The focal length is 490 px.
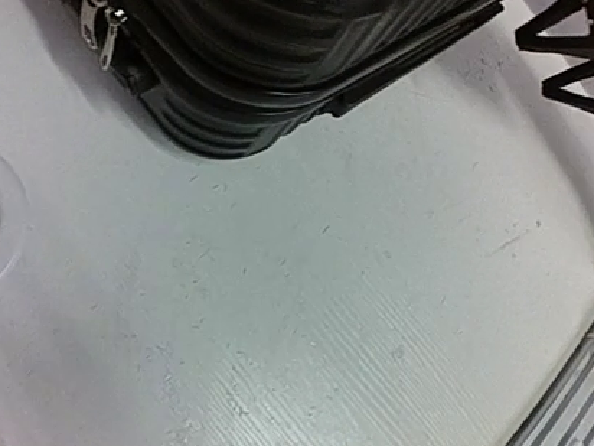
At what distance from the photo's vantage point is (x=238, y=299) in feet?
1.109

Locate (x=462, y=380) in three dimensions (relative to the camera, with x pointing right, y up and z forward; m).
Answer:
(0.139, -0.131, 0.384)

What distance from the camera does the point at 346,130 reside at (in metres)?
0.400

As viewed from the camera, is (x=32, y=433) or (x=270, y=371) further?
(x=270, y=371)

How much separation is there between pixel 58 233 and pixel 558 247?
0.457m

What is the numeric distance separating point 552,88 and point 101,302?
40.4cm

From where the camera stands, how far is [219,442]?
1.014 ft

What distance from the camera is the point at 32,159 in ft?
1.019

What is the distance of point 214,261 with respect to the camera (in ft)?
1.110

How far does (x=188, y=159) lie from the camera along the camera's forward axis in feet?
1.145

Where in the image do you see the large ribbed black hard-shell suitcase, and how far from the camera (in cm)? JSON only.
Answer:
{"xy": [290, 13], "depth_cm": 18.5}

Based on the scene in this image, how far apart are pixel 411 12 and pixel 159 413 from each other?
280 mm

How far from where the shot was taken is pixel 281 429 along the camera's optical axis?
325 millimetres

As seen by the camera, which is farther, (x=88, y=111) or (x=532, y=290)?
(x=532, y=290)

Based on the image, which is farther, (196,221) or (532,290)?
(532,290)

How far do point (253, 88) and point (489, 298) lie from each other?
29.3cm

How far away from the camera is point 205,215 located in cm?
34.4

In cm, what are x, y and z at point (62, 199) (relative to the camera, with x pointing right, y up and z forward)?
(-16.0, 1.8, 31.2)
